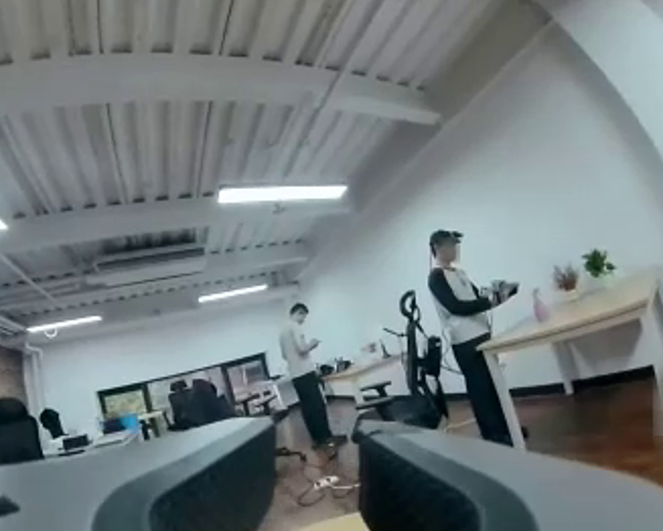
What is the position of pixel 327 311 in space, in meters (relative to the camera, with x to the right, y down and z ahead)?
(-0.067, 0.783, 5.226)

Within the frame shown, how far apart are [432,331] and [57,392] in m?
5.911

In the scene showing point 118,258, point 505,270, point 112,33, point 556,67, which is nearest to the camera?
point 112,33

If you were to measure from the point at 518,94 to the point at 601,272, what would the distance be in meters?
1.488

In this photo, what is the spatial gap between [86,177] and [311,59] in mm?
2157

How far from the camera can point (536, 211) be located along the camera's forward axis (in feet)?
7.187

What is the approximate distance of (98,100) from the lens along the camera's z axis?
1.383 m

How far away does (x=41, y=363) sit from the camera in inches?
149.89

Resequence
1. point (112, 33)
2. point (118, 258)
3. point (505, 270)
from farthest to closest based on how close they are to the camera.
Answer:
point (118, 258)
point (505, 270)
point (112, 33)

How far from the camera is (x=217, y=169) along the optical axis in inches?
112.21

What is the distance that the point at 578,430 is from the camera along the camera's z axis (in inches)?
60.31

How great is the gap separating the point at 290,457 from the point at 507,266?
2.900 metres

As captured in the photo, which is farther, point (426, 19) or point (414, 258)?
point (414, 258)

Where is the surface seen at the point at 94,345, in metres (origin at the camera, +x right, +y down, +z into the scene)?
(-3.977, 1.351, 4.266)

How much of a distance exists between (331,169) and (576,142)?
98.40 inches

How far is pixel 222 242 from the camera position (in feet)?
14.566

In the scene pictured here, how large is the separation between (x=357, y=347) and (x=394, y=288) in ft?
4.390

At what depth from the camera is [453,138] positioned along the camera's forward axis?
2.695 metres

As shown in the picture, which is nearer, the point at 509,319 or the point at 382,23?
the point at 382,23

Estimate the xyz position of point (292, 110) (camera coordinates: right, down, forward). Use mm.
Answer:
(-322, -1336, 2467)

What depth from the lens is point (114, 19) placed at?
1208 millimetres

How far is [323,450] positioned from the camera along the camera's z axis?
2.945m

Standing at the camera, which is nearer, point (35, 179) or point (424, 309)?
point (35, 179)
